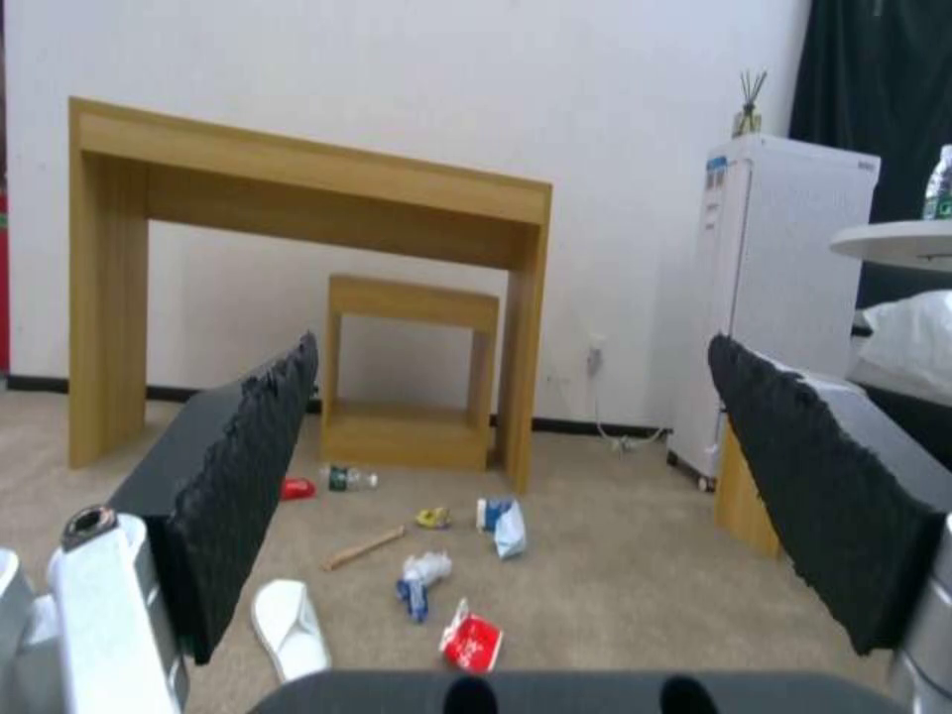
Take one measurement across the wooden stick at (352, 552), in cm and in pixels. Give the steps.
Physical size ≈ 23.1 cm
Edges: (323, 567), (405, 527)
Size in the image = √((405 - 323)² + (567 - 527)²) = 91 px
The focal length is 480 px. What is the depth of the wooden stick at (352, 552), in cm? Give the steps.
Distance from the camera = focal length × physical size / size in the image = 480 × 23.1 / 91 = 121.8 cm
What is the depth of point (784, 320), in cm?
176.9
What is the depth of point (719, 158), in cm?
184.5
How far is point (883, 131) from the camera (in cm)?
244.6
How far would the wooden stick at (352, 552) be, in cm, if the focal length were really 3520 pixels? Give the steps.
Distance from the camera = focal length × physical size / size in the image = 3520 × 23.1 / 91 = 893.5 cm
